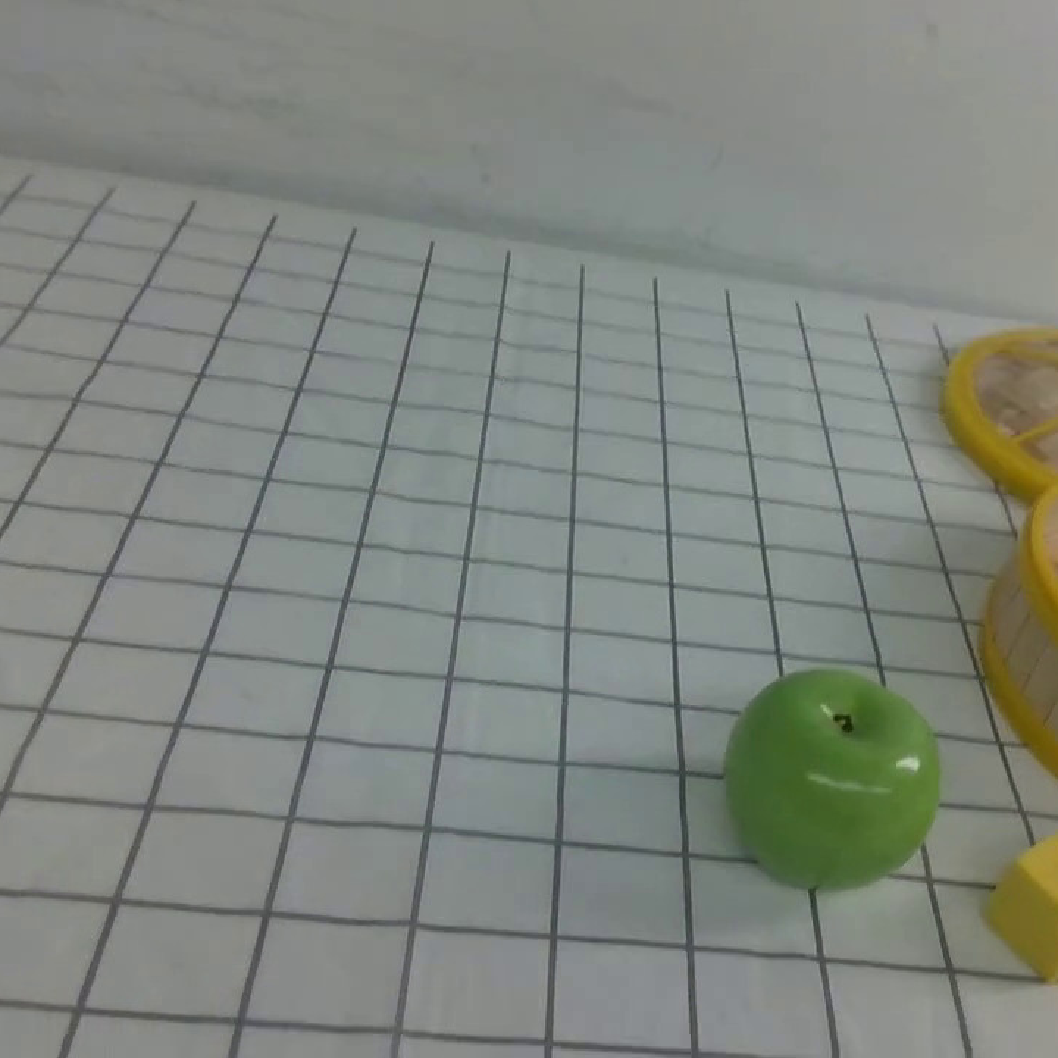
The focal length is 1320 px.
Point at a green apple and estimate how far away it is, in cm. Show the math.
Position in the image: (835, 776)
Opposite edges: (832, 669), (832, 888)
Apparent size = 888 − 669 = 219 px
Real size ≈ 7.8 cm
Distance from the camera = focal length × real size ÷ apparent size = 1320 × 7.8 ÷ 219 = 47.0 cm
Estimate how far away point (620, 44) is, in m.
0.781
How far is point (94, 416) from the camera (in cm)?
63.7
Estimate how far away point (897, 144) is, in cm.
82.3
